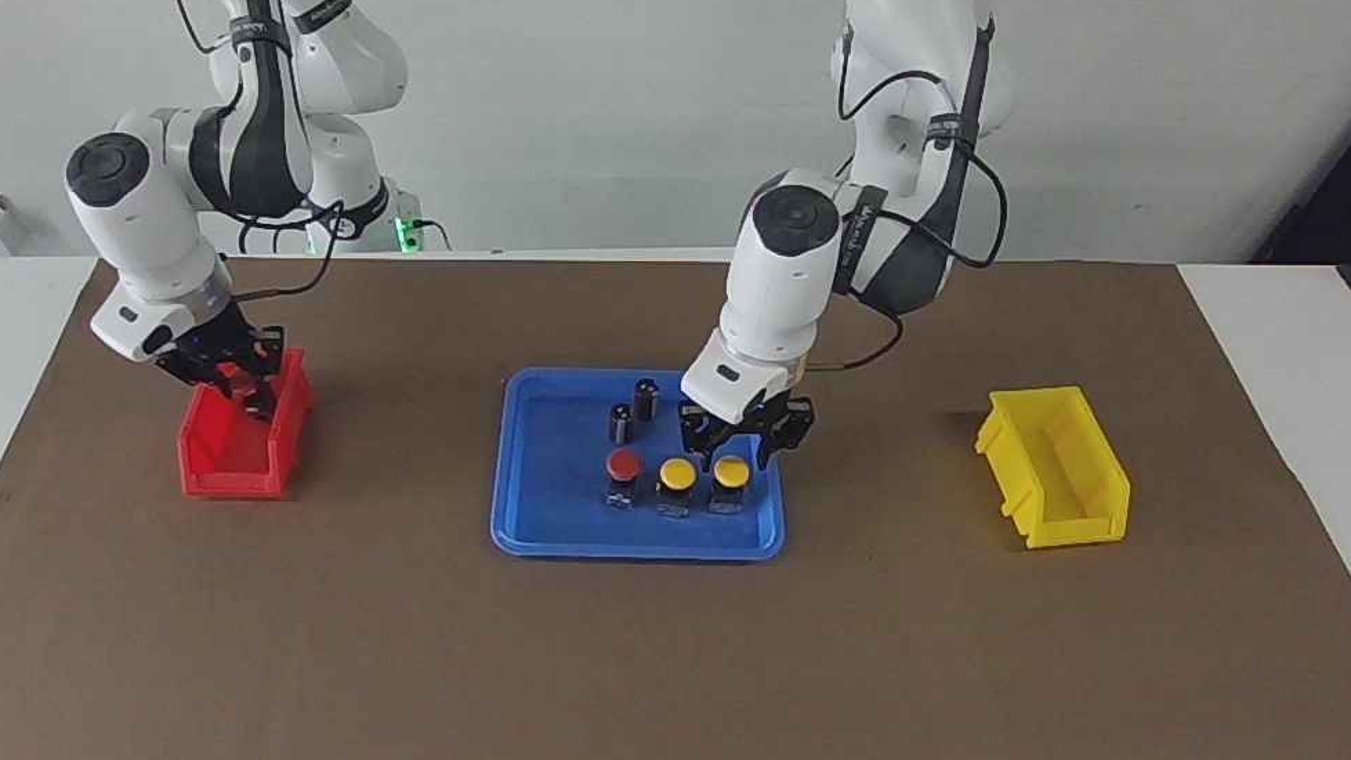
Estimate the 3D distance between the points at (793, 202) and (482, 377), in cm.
54.8
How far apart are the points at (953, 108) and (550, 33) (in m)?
1.08
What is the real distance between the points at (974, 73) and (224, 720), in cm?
93.2
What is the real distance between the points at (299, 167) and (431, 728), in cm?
56.2
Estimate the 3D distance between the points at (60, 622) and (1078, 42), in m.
1.95
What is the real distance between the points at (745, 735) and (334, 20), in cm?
96.6
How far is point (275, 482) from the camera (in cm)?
97.5
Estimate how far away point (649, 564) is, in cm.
96.2
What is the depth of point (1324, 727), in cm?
87.6
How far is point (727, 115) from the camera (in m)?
1.77
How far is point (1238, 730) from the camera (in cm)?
86.7
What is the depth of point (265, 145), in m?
0.77
